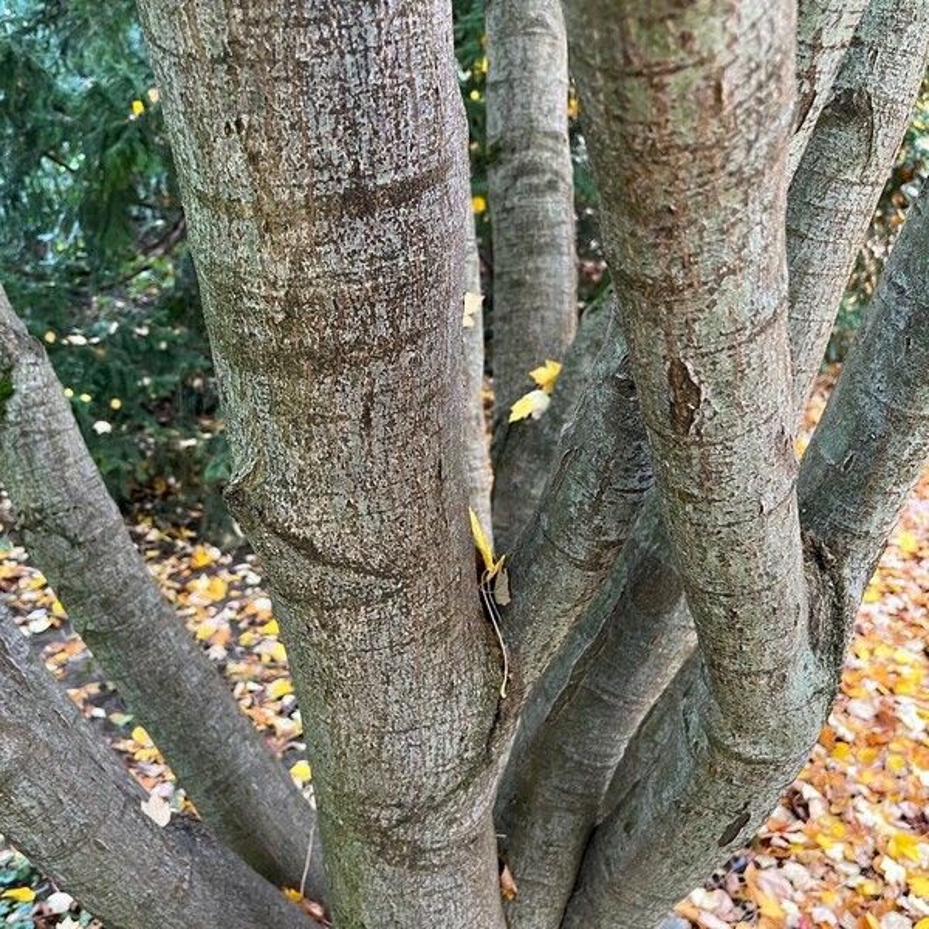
Tell me the distance from the viewpoint to the yellow leaf at (x=483, y=545).
~95.9 cm.
I'm trying to tell which is farther from the camera, the spot at (x=400, y=723) or the bark knot at (x=683, y=397).
The spot at (x=400, y=723).
Distance between the bark knot at (x=683, y=397) and the yellow leaf at (x=483, y=545) please
~27.6 cm.
